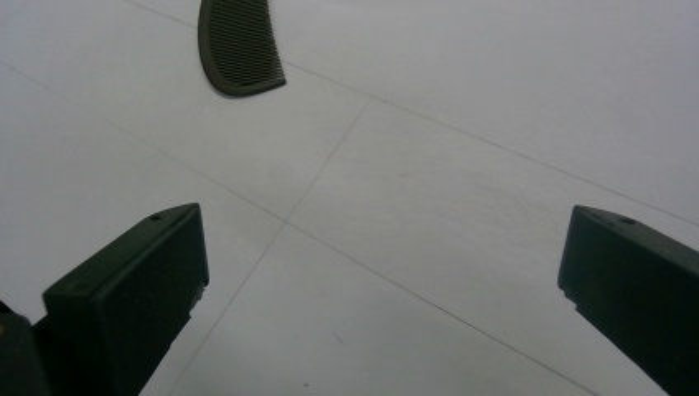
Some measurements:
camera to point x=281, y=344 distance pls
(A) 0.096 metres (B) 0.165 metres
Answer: B
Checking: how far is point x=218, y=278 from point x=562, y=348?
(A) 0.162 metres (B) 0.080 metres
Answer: A
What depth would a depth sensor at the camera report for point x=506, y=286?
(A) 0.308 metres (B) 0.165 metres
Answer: B
